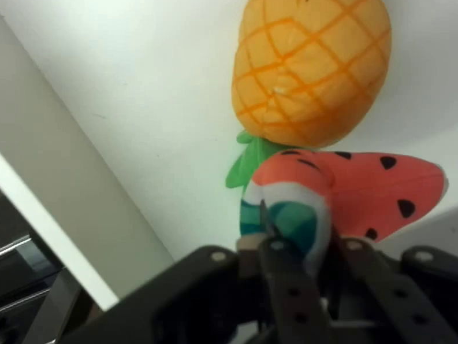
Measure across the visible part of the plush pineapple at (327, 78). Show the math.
True size ≈ 7.8 cm
Edges: (233, 73), (383, 82)
Apparent size = √((383 − 233)² + (82 − 73)²) = 150 px
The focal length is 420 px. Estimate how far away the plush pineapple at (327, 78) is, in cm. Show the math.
Depth = focal length × true size ÷ apparent size = 420 × 7.8 ÷ 150 = 21.8 cm
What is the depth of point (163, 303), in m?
0.10
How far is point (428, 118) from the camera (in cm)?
28.7
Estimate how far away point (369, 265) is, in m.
0.12
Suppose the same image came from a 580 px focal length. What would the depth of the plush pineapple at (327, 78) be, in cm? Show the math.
Depth = focal length × true size ÷ apparent size = 580 × 7.8 ÷ 150 = 30.2 cm
